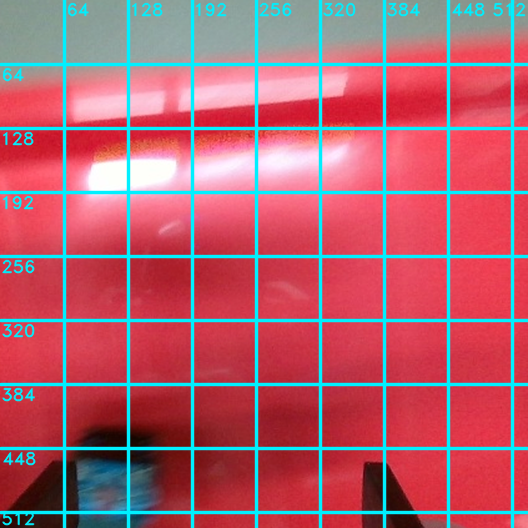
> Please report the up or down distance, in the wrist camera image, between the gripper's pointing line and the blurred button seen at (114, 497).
0.9 inches down
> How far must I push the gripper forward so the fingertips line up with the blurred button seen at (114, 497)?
approximately 1.1 inches
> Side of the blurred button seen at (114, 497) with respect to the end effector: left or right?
left
